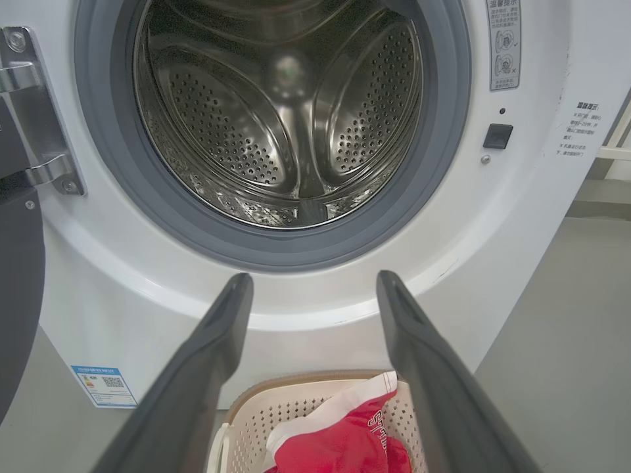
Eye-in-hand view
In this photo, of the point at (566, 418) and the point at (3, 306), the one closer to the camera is the point at (3, 306).
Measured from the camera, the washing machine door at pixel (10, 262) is 243mm away.
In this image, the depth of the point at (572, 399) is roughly 572mm.
